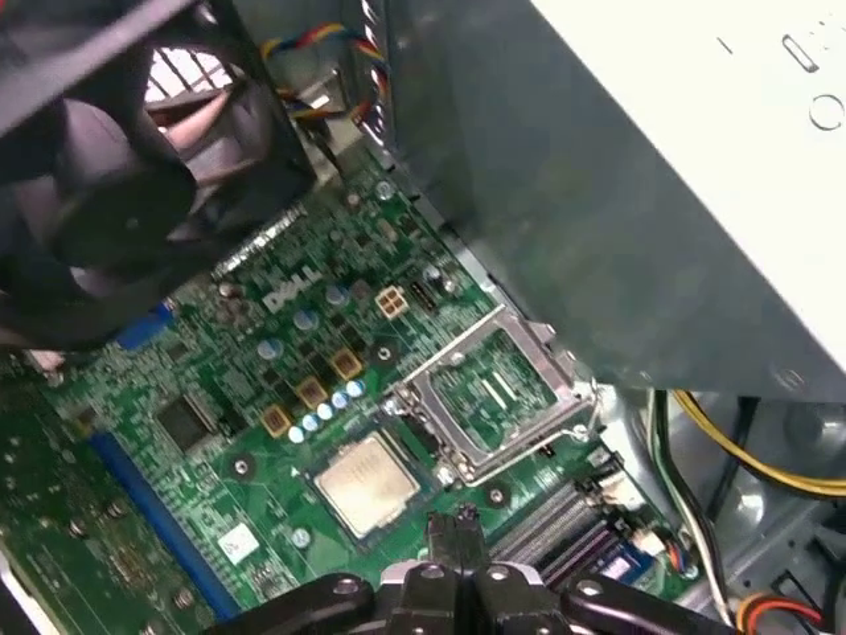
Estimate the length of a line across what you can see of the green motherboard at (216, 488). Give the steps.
Actual span ≈ 18.0 cm
Edges: (49, 605), (491, 296)
Span in pixels = sqrt((491 - 49)^2 + (605 - 296)^2) = 539 px
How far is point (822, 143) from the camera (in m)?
0.084
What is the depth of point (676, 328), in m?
0.120
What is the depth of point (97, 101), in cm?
9.4
